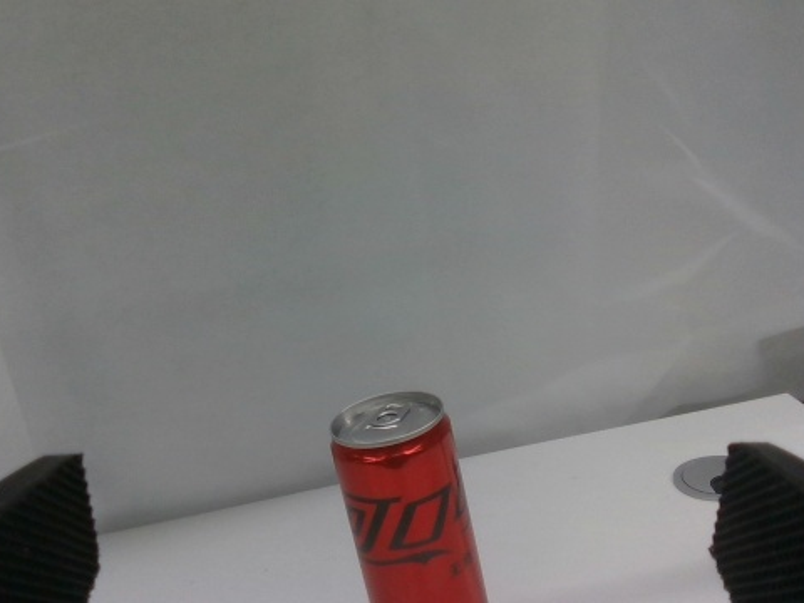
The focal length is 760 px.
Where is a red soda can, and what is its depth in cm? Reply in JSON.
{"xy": [406, 493], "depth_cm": 30.5}
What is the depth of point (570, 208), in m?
0.579
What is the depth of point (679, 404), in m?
0.636
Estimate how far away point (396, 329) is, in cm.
59.2
